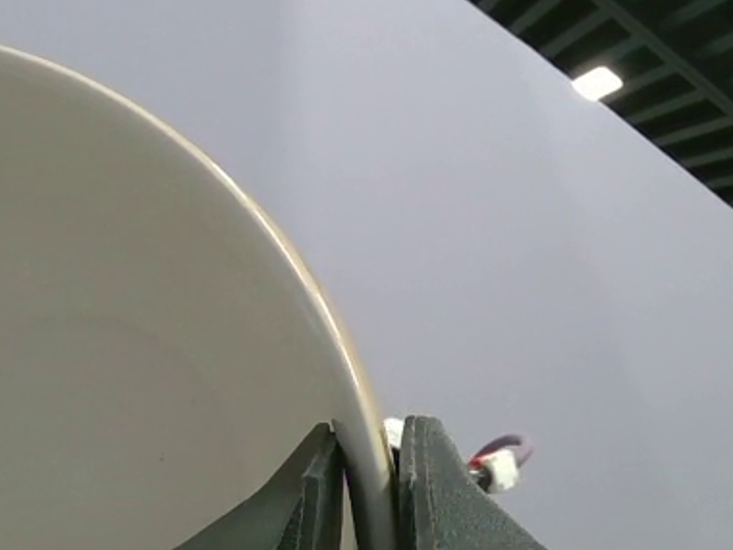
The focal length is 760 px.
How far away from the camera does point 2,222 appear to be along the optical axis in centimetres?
16.8

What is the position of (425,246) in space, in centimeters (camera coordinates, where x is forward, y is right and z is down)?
(73.1, 5.7, -2.7)

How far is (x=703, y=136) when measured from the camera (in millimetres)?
2990

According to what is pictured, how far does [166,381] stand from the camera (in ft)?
0.566

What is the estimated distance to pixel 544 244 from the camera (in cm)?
75.3

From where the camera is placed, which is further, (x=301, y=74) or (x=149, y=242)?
(x=301, y=74)

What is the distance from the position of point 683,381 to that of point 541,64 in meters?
0.362

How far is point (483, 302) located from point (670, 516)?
0.322 m

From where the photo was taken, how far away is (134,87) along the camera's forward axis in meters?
0.685

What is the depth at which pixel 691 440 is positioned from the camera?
0.789 metres

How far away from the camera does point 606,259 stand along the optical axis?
766mm

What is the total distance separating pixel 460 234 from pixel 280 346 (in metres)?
0.597

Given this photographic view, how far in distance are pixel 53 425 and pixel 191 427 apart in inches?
1.39

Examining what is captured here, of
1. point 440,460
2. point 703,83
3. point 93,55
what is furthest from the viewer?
point 703,83

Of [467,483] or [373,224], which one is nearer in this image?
[467,483]

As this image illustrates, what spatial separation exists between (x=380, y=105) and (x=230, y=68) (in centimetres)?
13.9

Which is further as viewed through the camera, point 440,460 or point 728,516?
point 728,516

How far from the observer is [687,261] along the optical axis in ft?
2.568

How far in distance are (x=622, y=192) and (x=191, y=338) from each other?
67.8cm

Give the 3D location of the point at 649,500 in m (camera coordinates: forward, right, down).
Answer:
(0.781, 0.305, 0.243)

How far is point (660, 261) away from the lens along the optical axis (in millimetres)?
777

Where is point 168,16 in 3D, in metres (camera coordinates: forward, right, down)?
(0.691, -0.172, -0.224)

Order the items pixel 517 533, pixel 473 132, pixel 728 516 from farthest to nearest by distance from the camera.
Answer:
pixel 728 516, pixel 473 132, pixel 517 533
